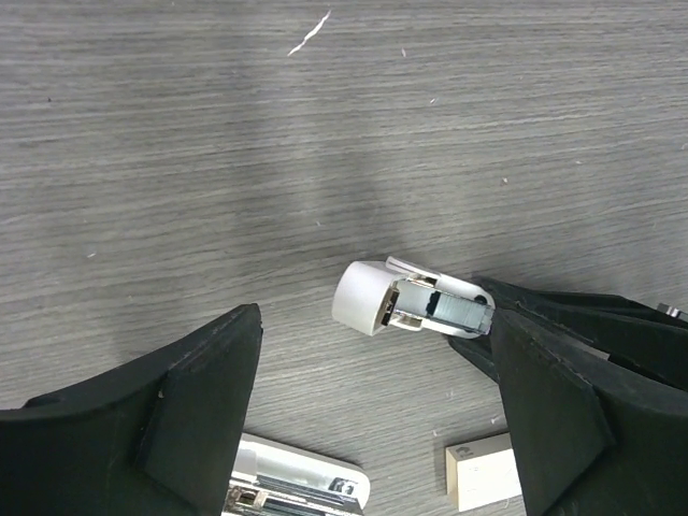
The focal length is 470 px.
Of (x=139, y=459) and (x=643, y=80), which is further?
(x=643, y=80)

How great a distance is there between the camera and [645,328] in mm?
168

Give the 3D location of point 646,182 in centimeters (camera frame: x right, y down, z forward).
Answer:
(17.0, -4.3, 24.6)

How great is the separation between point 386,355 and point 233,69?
14.6 cm

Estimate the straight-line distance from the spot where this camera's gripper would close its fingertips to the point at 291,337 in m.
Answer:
0.077

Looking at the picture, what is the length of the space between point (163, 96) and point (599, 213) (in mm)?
221

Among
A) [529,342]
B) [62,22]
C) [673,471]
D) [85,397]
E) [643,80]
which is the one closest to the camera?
[673,471]

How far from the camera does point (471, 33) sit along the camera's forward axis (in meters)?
0.211

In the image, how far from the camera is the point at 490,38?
213mm

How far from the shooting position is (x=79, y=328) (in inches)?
7.76

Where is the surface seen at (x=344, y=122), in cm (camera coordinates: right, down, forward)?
(0.1, -6.0, 20.6)

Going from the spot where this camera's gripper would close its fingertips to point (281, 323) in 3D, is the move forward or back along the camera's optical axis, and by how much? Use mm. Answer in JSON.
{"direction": "forward", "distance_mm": 66}

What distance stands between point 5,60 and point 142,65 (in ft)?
0.147

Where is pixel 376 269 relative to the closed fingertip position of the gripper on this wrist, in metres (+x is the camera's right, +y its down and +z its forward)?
(0.005, -0.014, 0.049)

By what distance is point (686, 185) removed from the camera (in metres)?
0.252

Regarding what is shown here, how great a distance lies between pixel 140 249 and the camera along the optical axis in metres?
0.197

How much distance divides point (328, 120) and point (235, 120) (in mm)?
39

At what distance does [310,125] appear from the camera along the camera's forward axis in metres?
0.203

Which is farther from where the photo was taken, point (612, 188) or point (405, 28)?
point (612, 188)

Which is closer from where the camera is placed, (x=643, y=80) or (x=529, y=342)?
(x=529, y=342)

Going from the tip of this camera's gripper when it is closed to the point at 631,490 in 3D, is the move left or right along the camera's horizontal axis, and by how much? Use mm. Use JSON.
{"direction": "right", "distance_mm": 32}

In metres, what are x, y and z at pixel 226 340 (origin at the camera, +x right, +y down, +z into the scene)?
(-0.029, 0.021, 0.119)

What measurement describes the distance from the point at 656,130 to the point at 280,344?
0.231 m

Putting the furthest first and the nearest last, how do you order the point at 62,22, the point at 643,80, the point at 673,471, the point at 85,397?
1. the point at 643,80
2. the point at 62,22
3. the point at 85,397
4. the point at 673,471

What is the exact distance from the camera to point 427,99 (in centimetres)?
21.2

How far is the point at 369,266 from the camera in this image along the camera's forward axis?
0.655ft

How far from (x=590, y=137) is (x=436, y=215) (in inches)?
3.76
